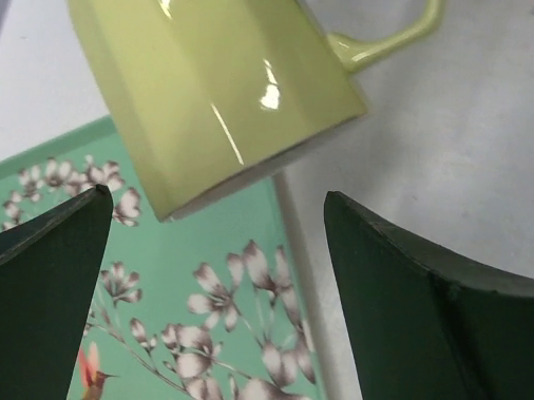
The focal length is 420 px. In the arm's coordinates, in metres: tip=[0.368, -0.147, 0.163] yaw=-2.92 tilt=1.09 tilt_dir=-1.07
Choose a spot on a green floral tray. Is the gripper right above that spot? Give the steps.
Green floral tray: at (196, 316)
Spot straight below the gripper: (214, 199)
Error right in the picture ~ -0.100 m
Error up in the picture ~ -0.084 m
Picture right, in the arm's axes = (cos(yaw), sin(yaw)) = (cos(-2.92), sin(-2.92)) = (-0.976, -0.220)
Picture up, in the arm's axes = (-sin(yaw), cos(yaw)) = (0.220, -0.976)
Move = error right * picture right + error up * picture up = -0.100 * (-0.976, -0.220) + (-0.084) * (0.220, -0.976) = (0.079, 0.104) m
New position = tip + move = (0.368, -0.147) + (0.079, 0.104) = (0.447, -0.043) m
Distance to move = sqrt(0.079**2 + 0.104**2) = 0.131 m
Lined up (within 0.02 m)? 0.131 >= 0.02, so no
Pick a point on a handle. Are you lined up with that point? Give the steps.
Handle: at (356, 54)
Spot straight below the gripper: (214, 199)
Error right in the picture ~ 0.052 m
Error up in the picture ~ 0.044 m
Picture right, in the arm's axes = (cos(yaw), sin(yaw)) = (cos(-2.92), sin(-2.92)) = (-0.976, -0.220)
Picture up, in the arm's axes = (-sin(yaw), cos(yaw)) = (0.220, -0.976)
Move = error right * picture right + error up * picture up = 0.052 * (-0.976, -0.220) + 0.044 * (0.220, -0.976) = (-0.041, -0.054) m
New position = tip + move = (0.368, -0.147) + (-0.041, -0.054) = (0.327, -0.201) m
Distance to move = sqrt((-0.041)**2 + (-0.054)**2) = 0.068 m
Lined up (within 0.02 m)? 0.068 >= 0.02, so no
